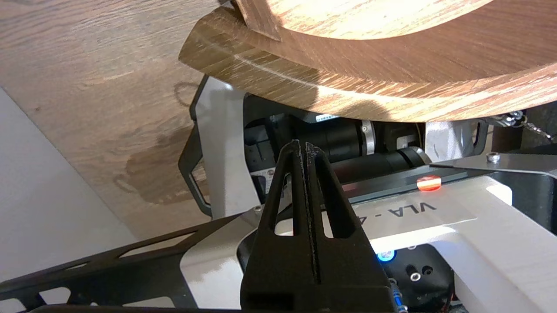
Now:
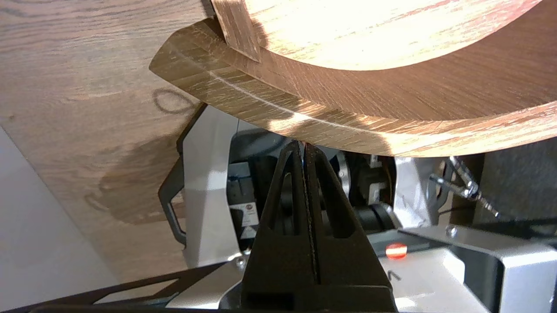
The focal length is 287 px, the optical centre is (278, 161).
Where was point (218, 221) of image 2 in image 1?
[240, 188]
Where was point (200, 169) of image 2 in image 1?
[216, 139]
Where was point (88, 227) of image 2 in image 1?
[121, 211]
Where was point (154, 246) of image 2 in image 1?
[185, 224]
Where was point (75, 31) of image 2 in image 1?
[81, 14]
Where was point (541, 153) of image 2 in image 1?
out of view
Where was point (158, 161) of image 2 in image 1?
[178, 138]
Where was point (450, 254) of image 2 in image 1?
[493, 181]
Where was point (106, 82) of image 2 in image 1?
[118, 63]
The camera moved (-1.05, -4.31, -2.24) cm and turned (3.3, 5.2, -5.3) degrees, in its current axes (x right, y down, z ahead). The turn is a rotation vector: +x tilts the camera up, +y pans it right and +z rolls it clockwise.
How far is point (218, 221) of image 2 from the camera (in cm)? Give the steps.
Same point in image 1: (240, 188)
Lens distortion: small
Corrected for the turn = (240, 188) rotated by (-3.3, -5.2, 5.3) degrees = (210, 200)
Disparity in y = 200 - 221 = -21 px
Pixels from centre = 200 - 161 = 39 px
Depth = (focal length × move down - pixels from centre × move ahead) / disparity = (287 × (-4.31) - 39 × (-2.24)) / (-21) = (-1236.97 - (-87.36)) / (-21) = -1149.61 / (-21) = 54.7 cm
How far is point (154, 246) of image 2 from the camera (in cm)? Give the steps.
Same point in image 1: (185, 224)
Lens distortion: small
Corrected for the turn = (185, 224) rotated by (-3.3, -5.2, 5.3) degrees = (147, 234)
Disparity in y = 234 - 246 = -12 px
Pixels from centre = 234 - 161 = 73 px
Depth = (focal length × move down - pixels from centre × move ahead) / disparity = (287 × (-4.31) - 73 × (-2.24)) / (-12) = (-1236.97 - (-163.52)) / (-12) = -1073.45 / (-12) = 89.5 cm
